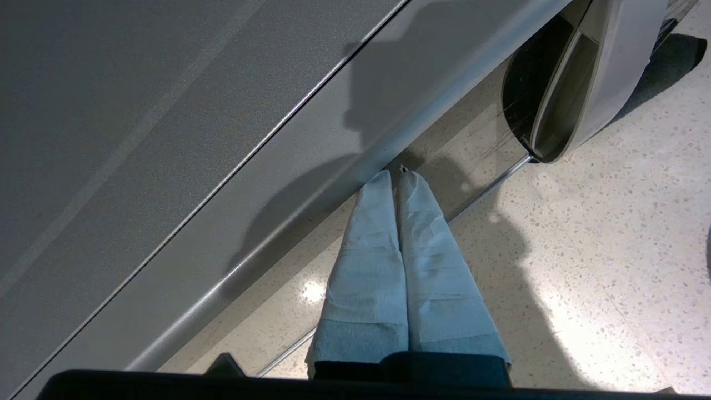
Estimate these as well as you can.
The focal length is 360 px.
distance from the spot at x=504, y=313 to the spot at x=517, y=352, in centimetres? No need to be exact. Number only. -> 4
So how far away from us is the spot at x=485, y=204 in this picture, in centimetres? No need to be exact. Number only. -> 35
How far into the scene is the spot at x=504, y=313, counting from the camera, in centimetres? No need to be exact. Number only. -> 34
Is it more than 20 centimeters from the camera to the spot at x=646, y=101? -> Yep.
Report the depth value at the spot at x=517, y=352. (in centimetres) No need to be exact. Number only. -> 33
